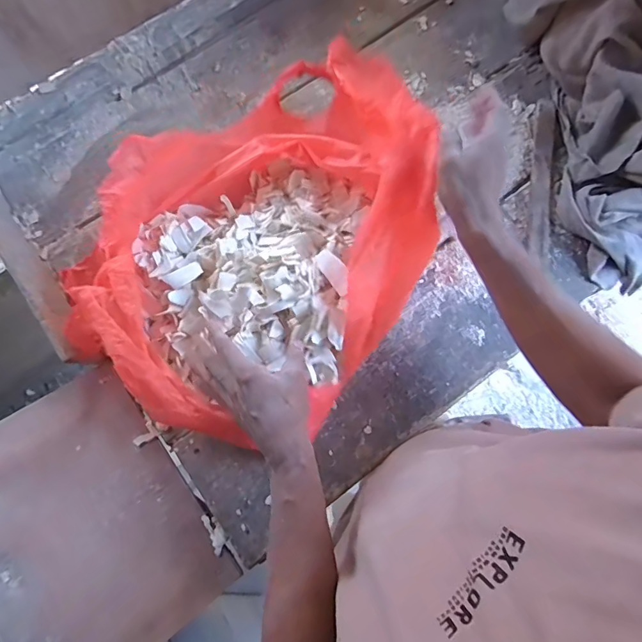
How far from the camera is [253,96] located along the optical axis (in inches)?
26.98

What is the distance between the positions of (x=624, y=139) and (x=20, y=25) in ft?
2.791

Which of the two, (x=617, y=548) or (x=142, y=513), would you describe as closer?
(x=617, y=548)

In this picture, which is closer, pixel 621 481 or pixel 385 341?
pixel 621 481

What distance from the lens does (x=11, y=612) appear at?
0.438 metres

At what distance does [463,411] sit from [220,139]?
3.593 feet

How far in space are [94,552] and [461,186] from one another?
21.69 inches

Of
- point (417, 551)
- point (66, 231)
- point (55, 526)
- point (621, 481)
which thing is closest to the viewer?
point (621, 481)

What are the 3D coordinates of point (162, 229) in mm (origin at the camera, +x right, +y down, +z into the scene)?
(-204, -117, 560)

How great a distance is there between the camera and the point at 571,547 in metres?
0.219

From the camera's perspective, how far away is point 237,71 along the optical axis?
0.701 meters

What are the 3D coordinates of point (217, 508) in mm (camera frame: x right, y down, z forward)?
(-120, 218, 509)

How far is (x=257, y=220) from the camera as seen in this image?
1.864 ft

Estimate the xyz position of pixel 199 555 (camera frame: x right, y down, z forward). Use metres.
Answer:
(-0.135, 0.263, 0.488)

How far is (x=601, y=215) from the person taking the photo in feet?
1.851

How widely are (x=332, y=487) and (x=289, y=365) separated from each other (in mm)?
172

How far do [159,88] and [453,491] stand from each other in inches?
27.85

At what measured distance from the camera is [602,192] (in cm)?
58.7

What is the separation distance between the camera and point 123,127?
67.3cm

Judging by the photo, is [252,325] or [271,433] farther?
[252,325]

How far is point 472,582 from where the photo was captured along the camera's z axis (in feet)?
0.828

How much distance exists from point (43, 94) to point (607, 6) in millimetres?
817

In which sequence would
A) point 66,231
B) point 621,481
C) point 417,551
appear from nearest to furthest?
point 621,481
point 417,551
point 66,231
